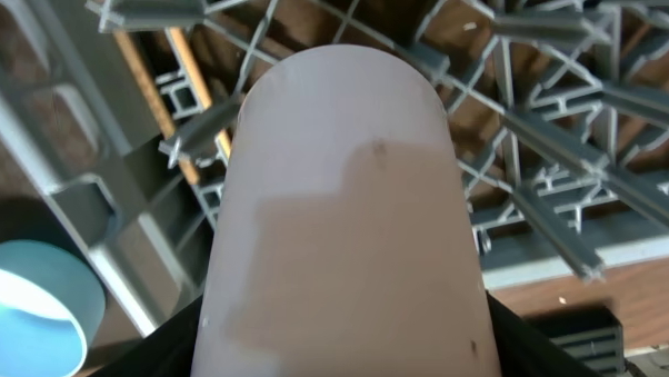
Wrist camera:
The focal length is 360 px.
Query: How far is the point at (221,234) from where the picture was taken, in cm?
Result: 7.7 centimeters
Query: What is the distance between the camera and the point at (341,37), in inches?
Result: 8.0 inches
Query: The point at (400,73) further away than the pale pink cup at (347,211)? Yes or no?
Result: yes
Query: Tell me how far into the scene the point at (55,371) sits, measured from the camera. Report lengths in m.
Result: 0.290 meters
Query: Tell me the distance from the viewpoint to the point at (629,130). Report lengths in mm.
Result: 215 millimeters
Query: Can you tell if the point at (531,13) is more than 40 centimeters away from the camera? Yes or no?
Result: no
